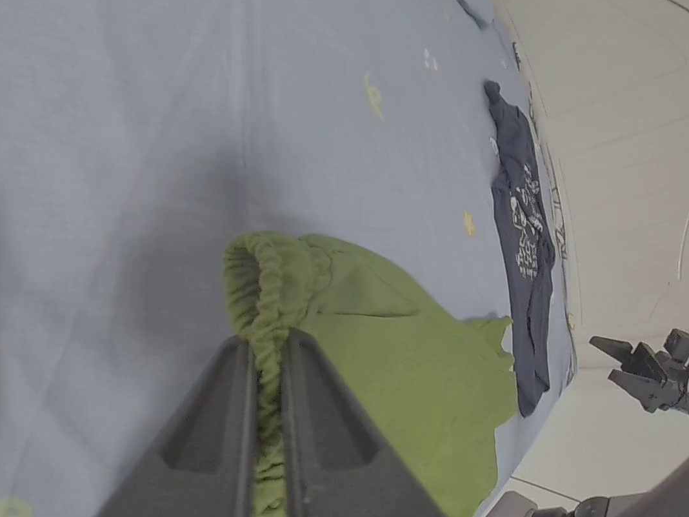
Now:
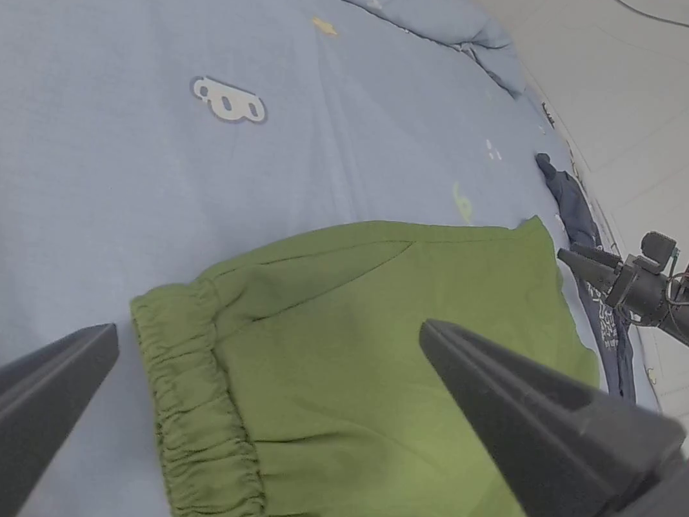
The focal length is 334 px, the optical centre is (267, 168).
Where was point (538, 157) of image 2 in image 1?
[487, 83]
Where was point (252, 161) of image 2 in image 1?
[158, 12]
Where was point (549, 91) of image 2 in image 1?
[523, 34]
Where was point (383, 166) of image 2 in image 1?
[291, 39]
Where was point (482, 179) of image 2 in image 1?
[407, 80]
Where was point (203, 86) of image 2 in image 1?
out of view
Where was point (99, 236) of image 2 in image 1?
[20, 51]
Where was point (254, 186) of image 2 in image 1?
[154, 31]
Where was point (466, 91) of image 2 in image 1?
[419, 5]
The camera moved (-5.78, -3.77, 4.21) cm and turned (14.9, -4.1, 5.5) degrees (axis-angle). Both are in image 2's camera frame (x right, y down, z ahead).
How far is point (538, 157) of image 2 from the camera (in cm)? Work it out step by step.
Match in image 1: (487, 83)
Lens distortion: too large to triangulate
Depth ≈ 55.2 cm
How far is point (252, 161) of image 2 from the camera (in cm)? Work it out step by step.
Match in image 1: (158, 12)
Lens distortion: too large to triangulate
Depth ≈ 19.5 cm
